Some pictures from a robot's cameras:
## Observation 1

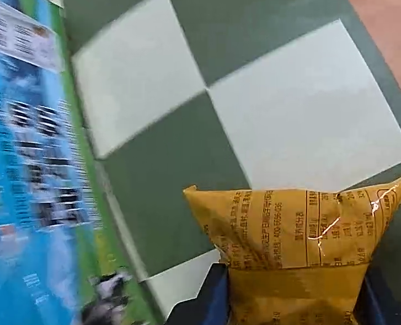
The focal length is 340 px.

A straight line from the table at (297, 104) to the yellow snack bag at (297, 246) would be 6.8 cm long.
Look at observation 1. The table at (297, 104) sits 14.1 cm from the camera.
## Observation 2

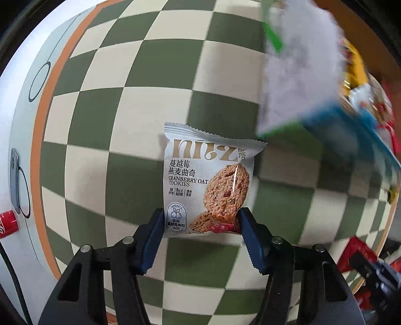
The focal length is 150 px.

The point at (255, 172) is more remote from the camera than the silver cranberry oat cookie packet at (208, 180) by 3.5 cm.
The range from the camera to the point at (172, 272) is 14.7 cm.
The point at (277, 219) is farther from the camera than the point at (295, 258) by 7.8 cm.
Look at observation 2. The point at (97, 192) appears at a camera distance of 14.4 cm.
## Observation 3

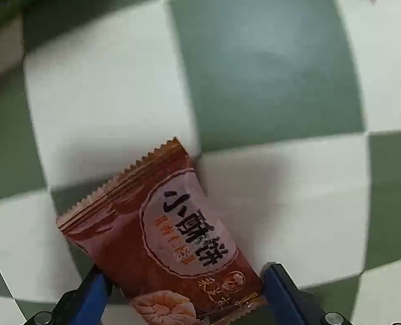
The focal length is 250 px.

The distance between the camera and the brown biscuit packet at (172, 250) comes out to 10.1 cm.
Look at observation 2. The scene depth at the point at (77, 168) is 14.2 cm.
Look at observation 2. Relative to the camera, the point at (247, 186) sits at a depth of 10.4 cm.
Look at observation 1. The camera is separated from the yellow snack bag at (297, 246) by 9.7 cm.
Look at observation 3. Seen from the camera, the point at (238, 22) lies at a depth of 9.8 cm.
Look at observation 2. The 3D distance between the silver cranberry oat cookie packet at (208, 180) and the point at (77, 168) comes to 16.1 cm.
